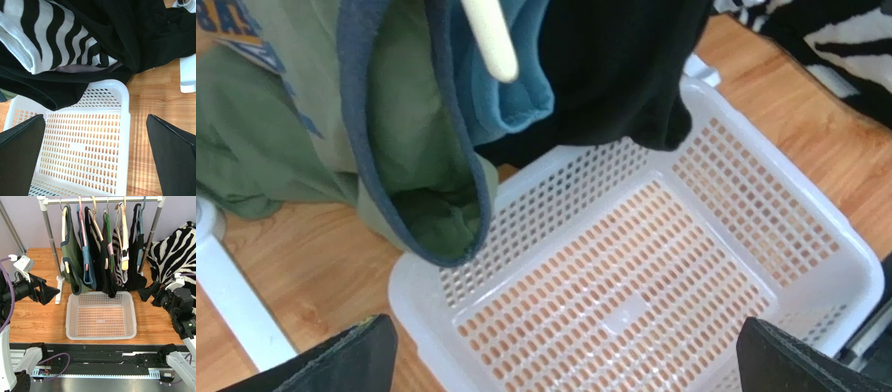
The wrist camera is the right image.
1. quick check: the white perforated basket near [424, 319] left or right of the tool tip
left
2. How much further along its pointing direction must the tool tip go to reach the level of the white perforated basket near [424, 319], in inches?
around 6.3 inches
